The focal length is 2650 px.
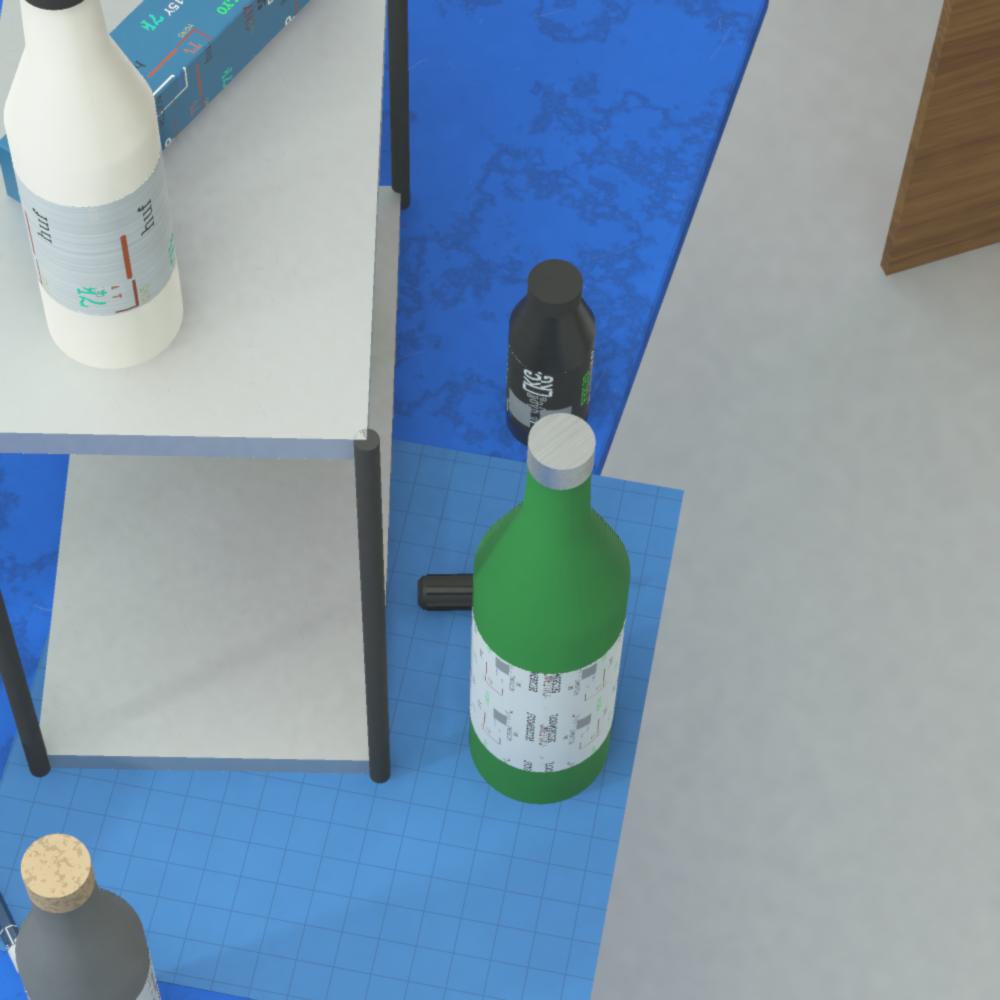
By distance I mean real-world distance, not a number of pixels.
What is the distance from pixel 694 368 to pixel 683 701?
1.169 ft

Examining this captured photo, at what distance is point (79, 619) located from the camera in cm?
145.2

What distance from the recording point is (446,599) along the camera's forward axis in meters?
1.46

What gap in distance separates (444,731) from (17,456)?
0.30 m

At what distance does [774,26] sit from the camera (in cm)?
275.1

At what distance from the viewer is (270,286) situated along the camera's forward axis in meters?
1.18

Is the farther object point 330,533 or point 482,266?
point 482,266

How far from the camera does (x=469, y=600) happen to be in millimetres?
1464

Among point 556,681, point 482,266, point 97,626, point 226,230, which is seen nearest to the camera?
point 226,230

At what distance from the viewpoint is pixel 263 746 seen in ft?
4.64

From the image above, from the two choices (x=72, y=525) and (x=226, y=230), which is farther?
(x=72, y=525)

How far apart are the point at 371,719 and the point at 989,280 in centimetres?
138.3

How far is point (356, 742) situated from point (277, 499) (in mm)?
159

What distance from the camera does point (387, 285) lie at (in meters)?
1.57

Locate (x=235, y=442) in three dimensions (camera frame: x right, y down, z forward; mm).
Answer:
(-114, -25, 1144)

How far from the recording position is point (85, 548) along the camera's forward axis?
147.5cm

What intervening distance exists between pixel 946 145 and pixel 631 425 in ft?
1.27

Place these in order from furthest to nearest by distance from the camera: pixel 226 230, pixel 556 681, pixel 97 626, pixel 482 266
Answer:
pixel 482 266 → pixel 97 626 → pixel 556 681 → pixel 226 230

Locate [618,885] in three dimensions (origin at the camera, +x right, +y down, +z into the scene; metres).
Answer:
(0.101, 0.327, 2.248)

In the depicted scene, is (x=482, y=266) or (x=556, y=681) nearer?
(x=556, y=681)

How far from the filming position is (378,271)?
5.178 ft

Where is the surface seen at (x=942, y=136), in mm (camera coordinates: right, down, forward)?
(403, -331, 2415)

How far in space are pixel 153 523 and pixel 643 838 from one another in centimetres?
89.2
